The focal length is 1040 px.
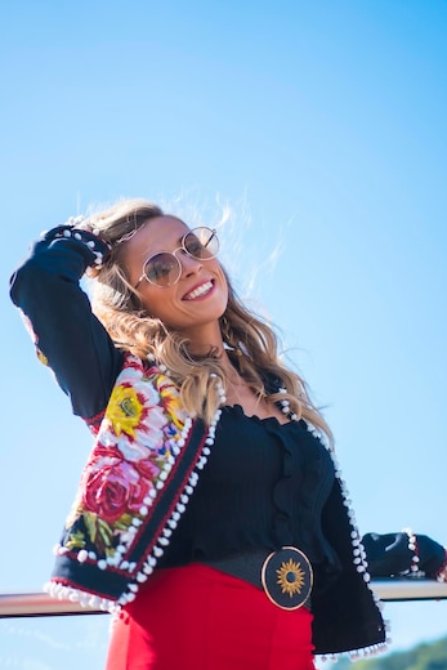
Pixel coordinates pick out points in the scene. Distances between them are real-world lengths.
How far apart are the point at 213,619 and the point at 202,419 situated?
0.54m

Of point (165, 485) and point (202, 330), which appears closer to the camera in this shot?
point (165, 485)

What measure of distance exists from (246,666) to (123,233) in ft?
4.64

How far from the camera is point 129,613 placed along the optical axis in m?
2.54

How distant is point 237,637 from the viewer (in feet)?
8.08

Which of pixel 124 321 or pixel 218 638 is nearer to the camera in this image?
pixel 218 638

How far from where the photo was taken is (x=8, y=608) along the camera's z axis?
9.12ft

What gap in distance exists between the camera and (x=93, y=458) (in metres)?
2.57

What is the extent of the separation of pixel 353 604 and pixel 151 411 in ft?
2.69

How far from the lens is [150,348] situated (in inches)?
118

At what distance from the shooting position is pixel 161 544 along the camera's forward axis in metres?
2.51

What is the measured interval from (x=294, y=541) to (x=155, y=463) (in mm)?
421

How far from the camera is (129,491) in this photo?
99.4 inches

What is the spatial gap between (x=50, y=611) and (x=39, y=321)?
0.81m

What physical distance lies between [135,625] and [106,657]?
19 cm

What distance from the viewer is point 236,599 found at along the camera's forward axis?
98.7 inches

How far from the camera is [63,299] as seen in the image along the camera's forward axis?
2605 millimetres

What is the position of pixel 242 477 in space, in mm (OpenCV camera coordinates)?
(50, 366, 2680)

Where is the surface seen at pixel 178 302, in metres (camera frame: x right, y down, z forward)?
(-0.14, -0.10, 3.12)

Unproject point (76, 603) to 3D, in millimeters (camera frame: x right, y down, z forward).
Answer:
(-398, 727, 2822)

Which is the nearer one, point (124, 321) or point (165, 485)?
point (165, 485)
